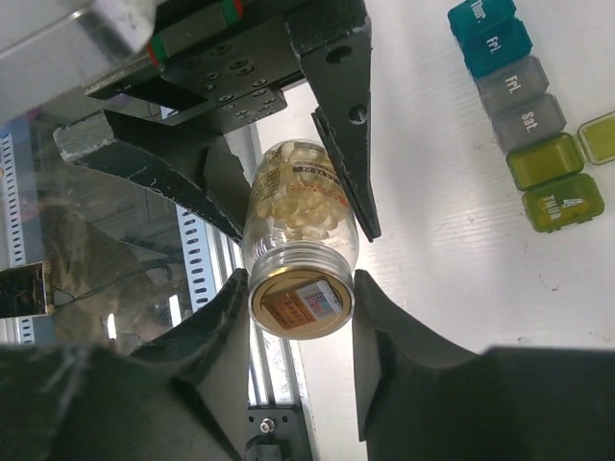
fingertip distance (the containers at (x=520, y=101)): 0.21 meters
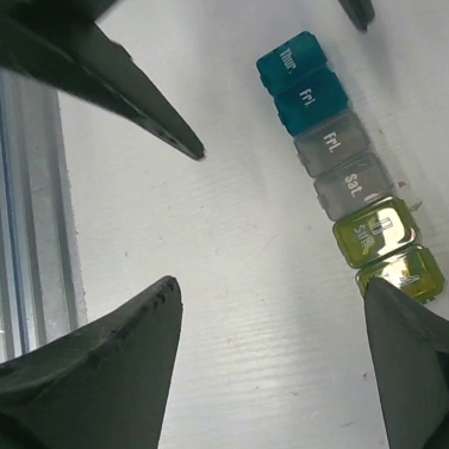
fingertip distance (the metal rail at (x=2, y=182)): 0.32 meters
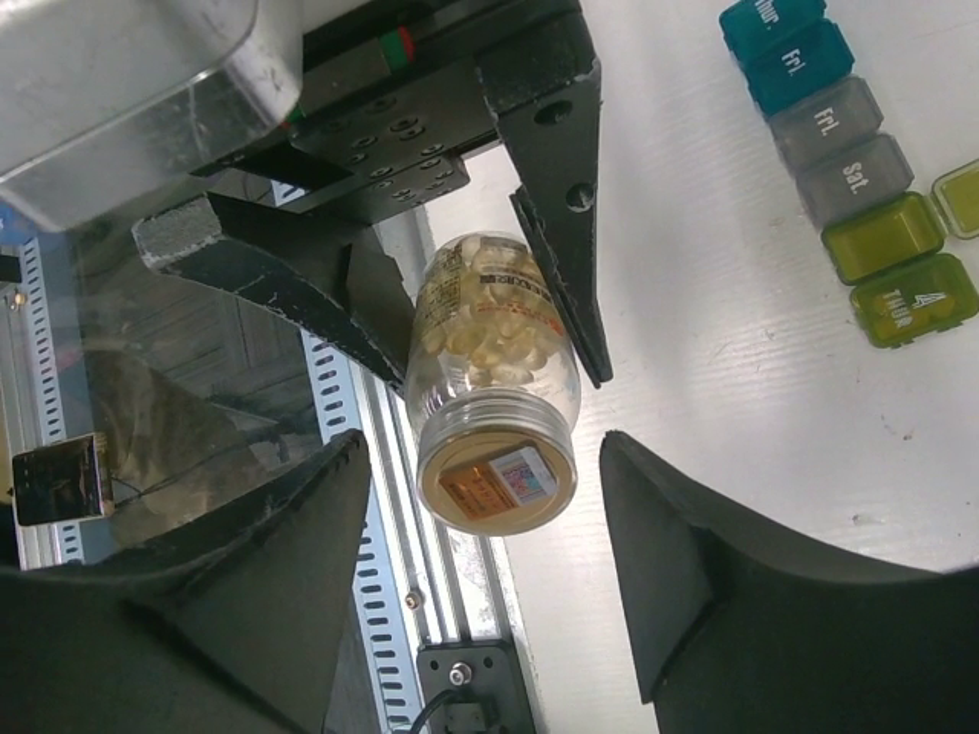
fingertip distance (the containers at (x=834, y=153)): 0.22 meters
